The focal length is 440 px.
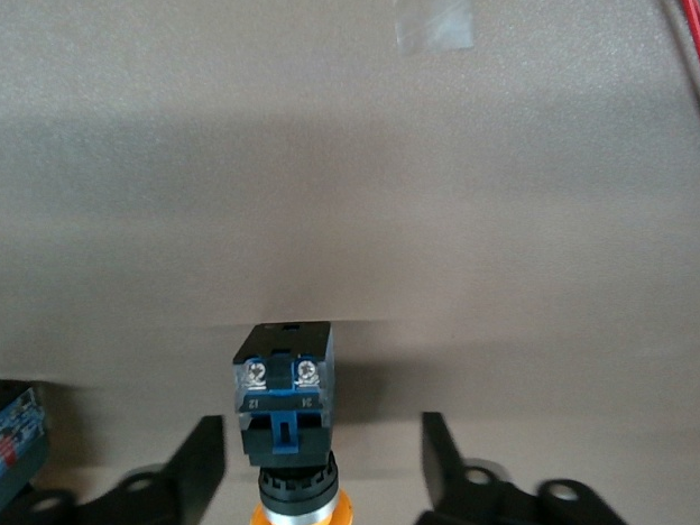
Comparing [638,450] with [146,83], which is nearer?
[146,83]

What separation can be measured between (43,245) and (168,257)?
0.149ft

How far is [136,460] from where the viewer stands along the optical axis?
18.7cm

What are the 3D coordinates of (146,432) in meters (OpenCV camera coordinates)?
(-0.086, 0.072, 0.182)

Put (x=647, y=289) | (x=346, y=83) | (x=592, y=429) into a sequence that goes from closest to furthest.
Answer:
(x=346, y=83) < (x=647, y=289) < (x=592, y=429)

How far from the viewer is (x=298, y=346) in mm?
141

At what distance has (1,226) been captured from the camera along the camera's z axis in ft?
0.504

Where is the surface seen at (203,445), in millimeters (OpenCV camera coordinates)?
(-46, 58, 135)

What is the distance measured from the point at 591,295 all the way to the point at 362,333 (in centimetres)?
8.6

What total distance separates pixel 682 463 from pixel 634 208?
0.392 feet

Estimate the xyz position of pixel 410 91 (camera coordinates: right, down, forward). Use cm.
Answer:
(1.9, -5.4, 13.7)

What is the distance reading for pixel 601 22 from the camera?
0.428ft

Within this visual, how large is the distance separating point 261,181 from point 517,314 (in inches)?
4.13

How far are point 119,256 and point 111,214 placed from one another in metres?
0.015

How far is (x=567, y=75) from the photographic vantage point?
0.135 m

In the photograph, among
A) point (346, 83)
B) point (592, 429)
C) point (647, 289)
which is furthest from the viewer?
point (592, 429)

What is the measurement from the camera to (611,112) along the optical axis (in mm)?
139

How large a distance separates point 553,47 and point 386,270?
0.088m

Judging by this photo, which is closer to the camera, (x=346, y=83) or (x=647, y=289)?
(x=346, y=83)

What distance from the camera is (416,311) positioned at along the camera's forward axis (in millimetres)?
162

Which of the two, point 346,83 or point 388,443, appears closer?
point 346,83

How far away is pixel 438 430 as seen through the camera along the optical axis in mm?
139

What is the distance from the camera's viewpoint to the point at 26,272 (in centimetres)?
15.9
